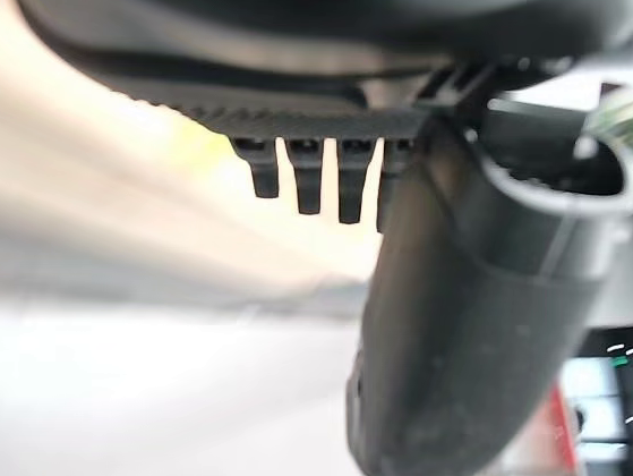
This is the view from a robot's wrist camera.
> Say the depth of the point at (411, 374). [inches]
2.6
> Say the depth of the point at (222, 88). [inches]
2.2
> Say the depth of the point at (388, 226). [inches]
2.9
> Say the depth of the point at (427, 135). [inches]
2.4
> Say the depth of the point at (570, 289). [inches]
2.0
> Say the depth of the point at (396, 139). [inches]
3.1
